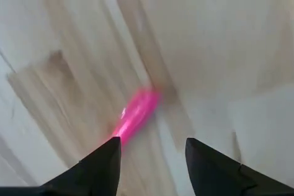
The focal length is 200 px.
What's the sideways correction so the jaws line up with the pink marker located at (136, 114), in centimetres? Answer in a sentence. The lateral move that lines the hand up with the pink marker located at (136, 114) is 1.2 centimetres left.
